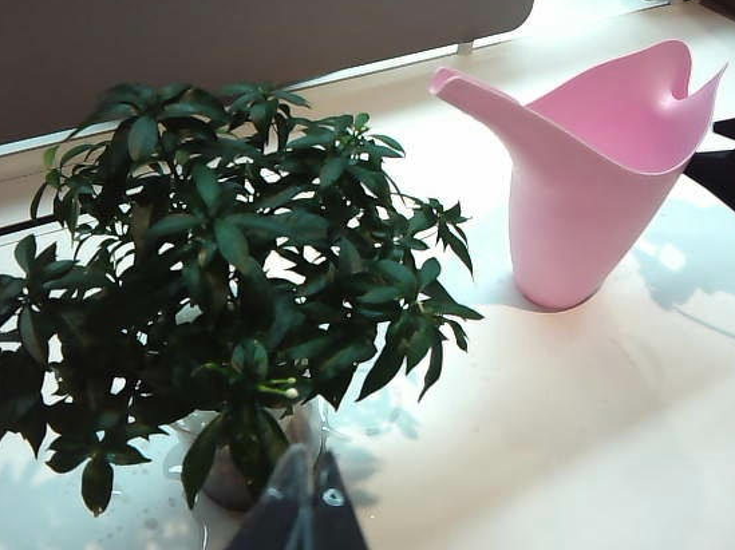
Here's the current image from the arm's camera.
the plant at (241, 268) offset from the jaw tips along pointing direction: 11.0cm
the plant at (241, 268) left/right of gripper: left
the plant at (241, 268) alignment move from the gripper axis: left by 3.7cm, down by 3.3cm
